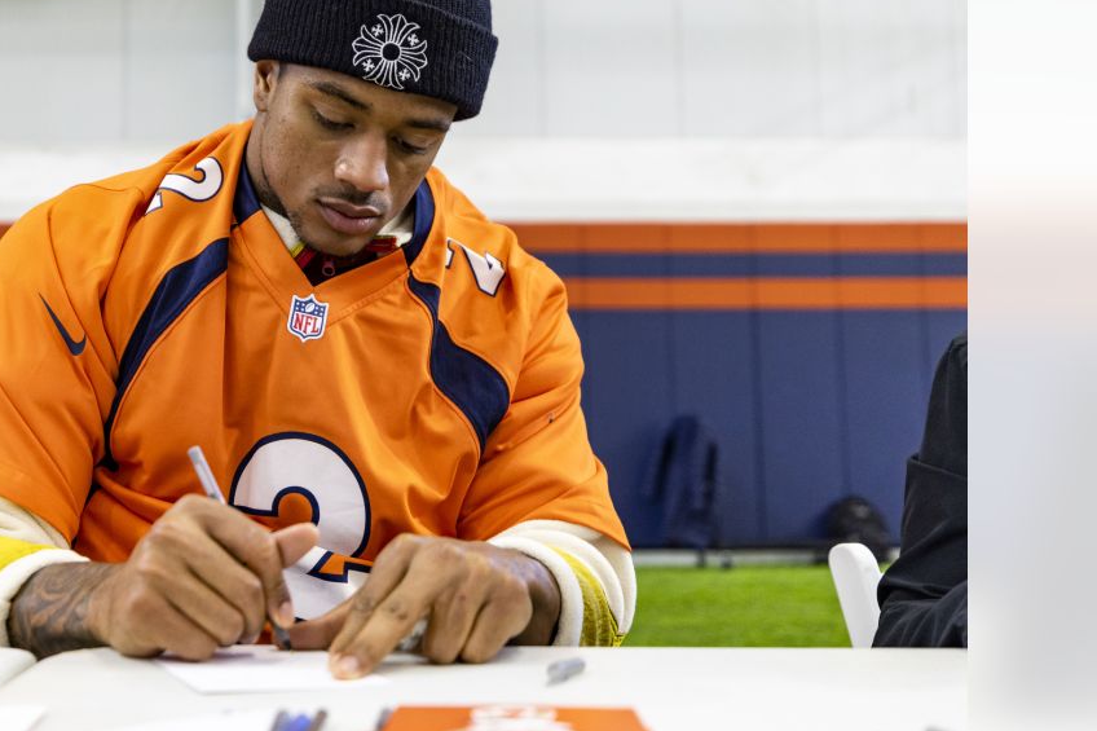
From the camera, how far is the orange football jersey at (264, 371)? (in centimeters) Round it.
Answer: 186
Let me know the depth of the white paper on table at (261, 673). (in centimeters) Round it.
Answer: 157
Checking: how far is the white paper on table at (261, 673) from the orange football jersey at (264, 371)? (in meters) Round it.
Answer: 0.36
